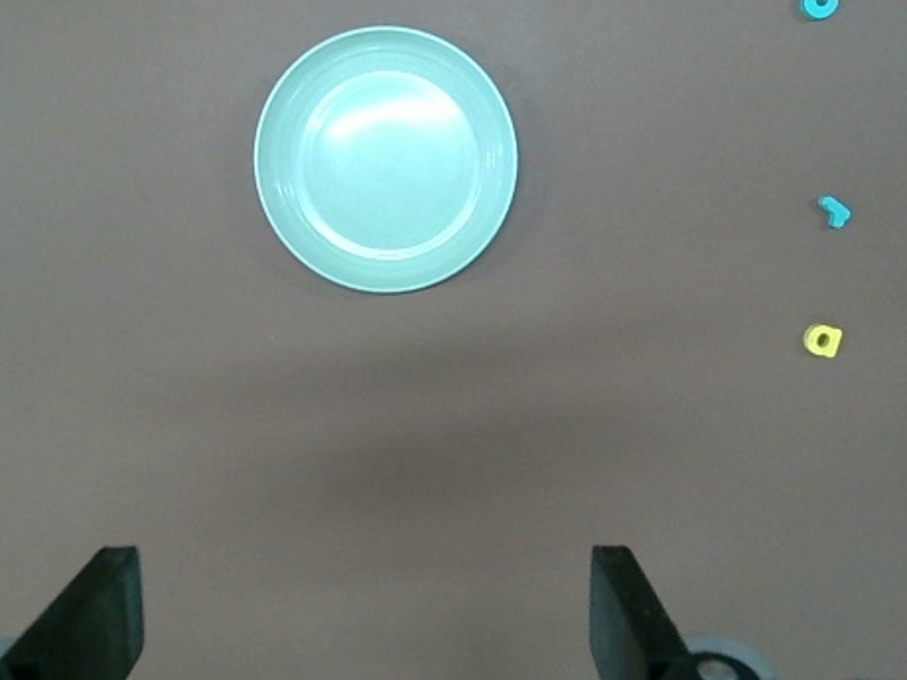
### I'd like the distance from the camera to the green plate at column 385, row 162.
[a] 15.2 cm
[b] 58.5 cm
[c] 29.8 cm
b

### I'd like to know the vertical offset, gripper frame, from my fingers' line to the green plate.
[a] up 11.0 cm
[b] down 11.0 cm
a

